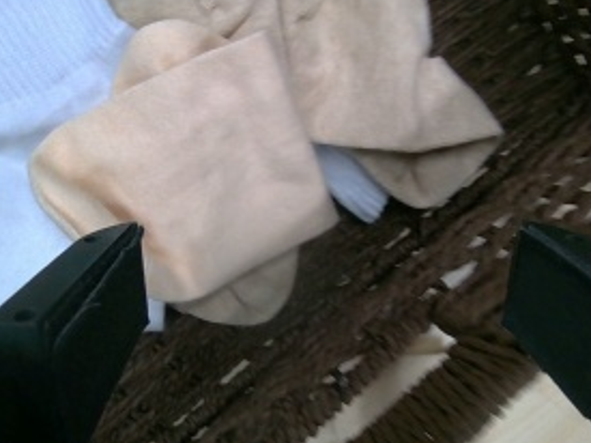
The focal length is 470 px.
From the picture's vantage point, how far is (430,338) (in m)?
0.161

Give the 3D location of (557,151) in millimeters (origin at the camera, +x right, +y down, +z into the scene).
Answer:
(110, -29, 199)

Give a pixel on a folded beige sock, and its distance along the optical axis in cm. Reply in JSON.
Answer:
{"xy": [196, 162], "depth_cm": 16.7}

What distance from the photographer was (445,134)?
190 millimetres

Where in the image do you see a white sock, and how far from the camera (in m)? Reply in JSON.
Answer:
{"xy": [24, 65], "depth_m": 0.165}

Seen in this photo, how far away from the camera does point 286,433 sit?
157 mm

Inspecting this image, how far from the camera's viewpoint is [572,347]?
8.0cm

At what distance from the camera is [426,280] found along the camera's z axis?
0.173m

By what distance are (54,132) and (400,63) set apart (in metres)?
0.132

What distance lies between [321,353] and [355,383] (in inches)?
0.87

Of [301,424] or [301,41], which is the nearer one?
[301,424]

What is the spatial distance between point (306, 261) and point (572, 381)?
0.139 m

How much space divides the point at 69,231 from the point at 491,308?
138 mm

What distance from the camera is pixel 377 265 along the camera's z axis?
21.9 centimetres

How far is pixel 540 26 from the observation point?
0.231m

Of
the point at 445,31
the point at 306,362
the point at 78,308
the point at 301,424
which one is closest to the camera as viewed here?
the point at 78,308

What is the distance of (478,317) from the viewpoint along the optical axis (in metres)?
0.143

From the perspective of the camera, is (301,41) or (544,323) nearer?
(544,323)

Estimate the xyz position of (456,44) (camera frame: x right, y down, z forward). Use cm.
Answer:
(7.8, -8.6, 22.7)
